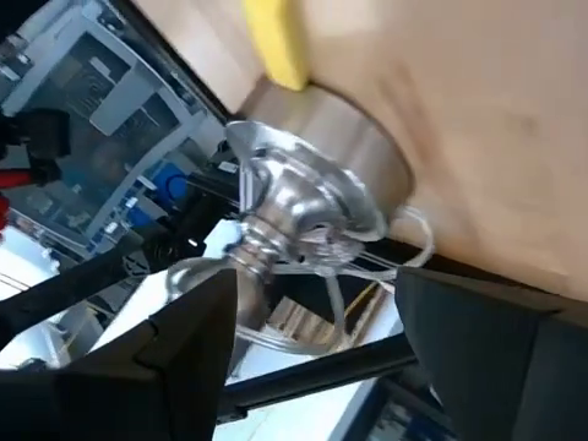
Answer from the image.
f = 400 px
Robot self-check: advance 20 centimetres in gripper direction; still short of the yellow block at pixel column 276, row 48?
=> No
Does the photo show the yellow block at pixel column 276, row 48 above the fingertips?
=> Yes.
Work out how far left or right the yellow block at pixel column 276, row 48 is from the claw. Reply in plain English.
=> For the fingers to line up with the yellow block at pixel column 276, row 48, the hand should shift 1.4 centimetres to the left.
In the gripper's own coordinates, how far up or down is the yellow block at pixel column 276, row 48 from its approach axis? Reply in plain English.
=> On the wrist cam picture, the yellow block at pixel column 276, row 48 is away from where the fingers aim, vertically, by 6.5 centimetres up.
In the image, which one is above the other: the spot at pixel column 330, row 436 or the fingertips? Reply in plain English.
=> The fingertips appear above the spot at pixel column 330, row 436 in the image.
